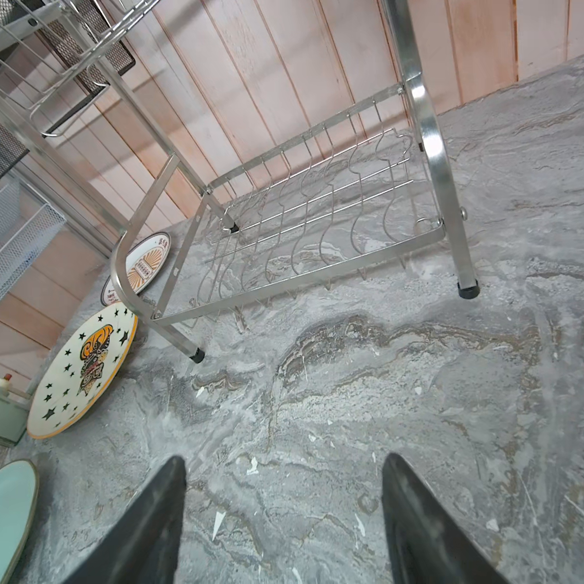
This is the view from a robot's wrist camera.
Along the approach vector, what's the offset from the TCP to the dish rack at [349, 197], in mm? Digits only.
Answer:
389
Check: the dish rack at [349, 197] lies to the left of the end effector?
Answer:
No.
